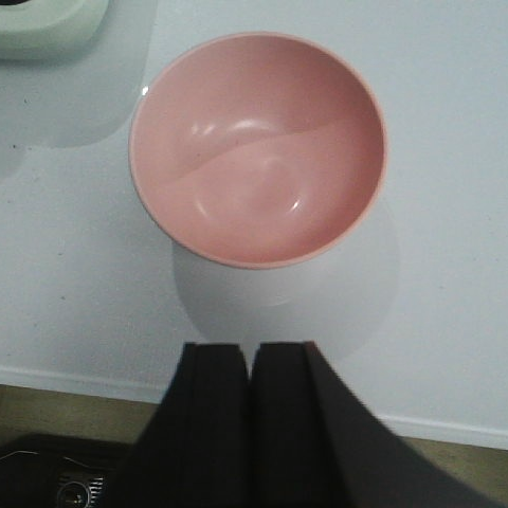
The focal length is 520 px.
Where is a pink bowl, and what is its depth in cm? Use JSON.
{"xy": [258, 148], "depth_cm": 32.5}
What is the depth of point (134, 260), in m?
0.318
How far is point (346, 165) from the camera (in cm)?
30.4
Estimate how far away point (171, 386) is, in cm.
9.3
